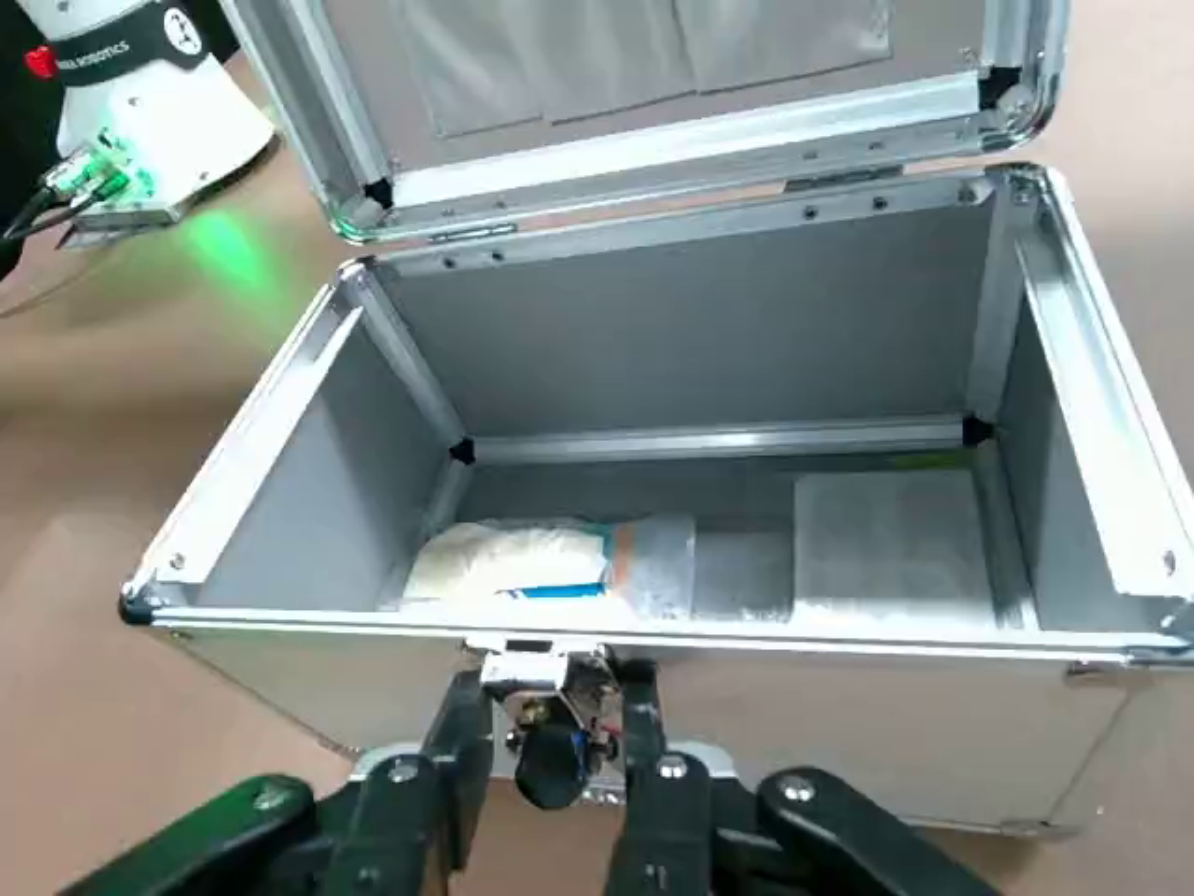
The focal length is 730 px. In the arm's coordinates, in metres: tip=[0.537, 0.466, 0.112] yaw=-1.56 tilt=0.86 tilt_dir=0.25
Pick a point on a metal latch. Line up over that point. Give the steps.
Metal latch: pixel (543, 667)
Spot straight below the gripper: (559, 704)
Error right in the picture ≈ 0.003 m
Error up in the picture ≈ 0.000 m
Picture right, in the arm's axes = (cos(yaw), sin(yaw)) = (cos(-1.56), sin(-1.56)) = (0.011, -1.000)
Picture up, in the arm's axes = (-sin(yaw), cos(yaw)) = (1.000, 0.011)
Move = error right × picture right + error up × picture up = 0.003 × (0.011, -1.000) + 0.000 × (1.000, 0.011) = (0.000, -0.003) m
New position = tip + move = (0.537, 0.466) + (0.000, -0.003) = (0.537, 0.463) m
Distance to move = √(0.000² + (-0.003)²) = 0.003 m
Lined up before the move (within 0.02 m)? 0.003 < 0.02, so yes
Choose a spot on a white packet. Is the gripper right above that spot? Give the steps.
White packet: pixel (506, 559)
Spot straight below the gripper: (559, 704)
Error right in the picture ≈ -0.054 m
Error up in the picture ≈ 0.099 m
Picture right, in the arm's axes = (cos(yaw), sin(yaw)) = (cos(-1.56), sin(-1.56)) = (0.011, -1.000)
Picture up, in the arm's axes = (-sin(yaw), cos(yaw)) = (1.000, 0.011)
Move = error right × picture right + error up × picture up = -0.054 × (0.011, -1.000) + 0.099 × (1.000, 0.011) = (0.098, 0.055) m
New position = tip + move = (0.537, 0.466) + (0.098, 0.055) = (0.635, 0.521) m
Distance to move = √(0.098² + 0.055²) = 0.112 m
Lined up (within 0.02 m)? 0.112 ≥ 0.02, so no
